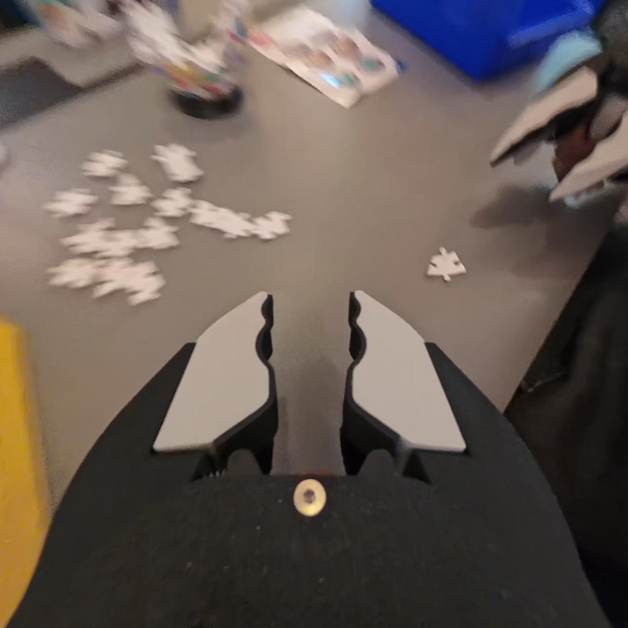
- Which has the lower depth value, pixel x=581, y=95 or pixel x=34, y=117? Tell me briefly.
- The closer one is pixel x=581, y=95.
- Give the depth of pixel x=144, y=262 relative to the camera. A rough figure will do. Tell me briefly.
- The camera is 25 centimetres from pixel x=144, y=262.
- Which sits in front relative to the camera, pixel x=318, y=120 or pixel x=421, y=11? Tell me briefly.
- Pixel x=318, y=120 is nearer the lens.
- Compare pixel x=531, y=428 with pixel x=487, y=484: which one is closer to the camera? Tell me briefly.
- Going with pixel x=487, y=484.
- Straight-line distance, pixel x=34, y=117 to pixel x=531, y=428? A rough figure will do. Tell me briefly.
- Just about 63 centimetres.
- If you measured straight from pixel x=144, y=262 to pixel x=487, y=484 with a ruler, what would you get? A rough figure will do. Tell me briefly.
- Roughly 29 centimetres.
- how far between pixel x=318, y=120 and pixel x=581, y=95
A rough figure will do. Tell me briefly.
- Around 26 centimetres.
